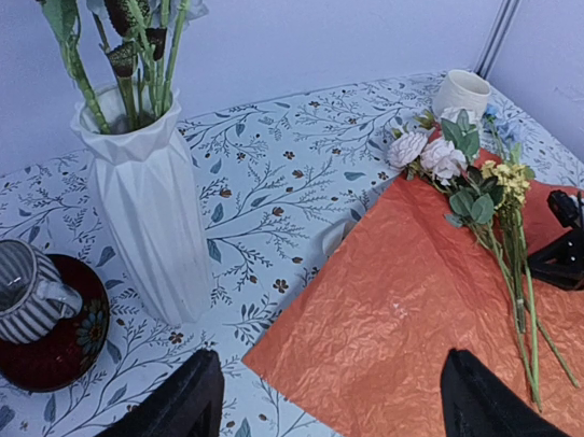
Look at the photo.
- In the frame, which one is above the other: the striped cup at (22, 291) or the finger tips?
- The striped cup at (22, 291) appears above the finger tips in the frame.
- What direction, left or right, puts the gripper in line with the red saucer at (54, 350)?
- Pretty sure it's left.
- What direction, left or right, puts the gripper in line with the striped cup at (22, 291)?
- Pretty sure it's left.
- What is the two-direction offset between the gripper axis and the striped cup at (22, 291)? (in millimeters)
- Go 292mm to the left and 112mm down.
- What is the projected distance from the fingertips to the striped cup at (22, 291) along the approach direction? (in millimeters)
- Close to 120mm.
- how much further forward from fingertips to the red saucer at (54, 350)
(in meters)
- 0.108m along the approach axis.
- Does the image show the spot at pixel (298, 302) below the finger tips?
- No.
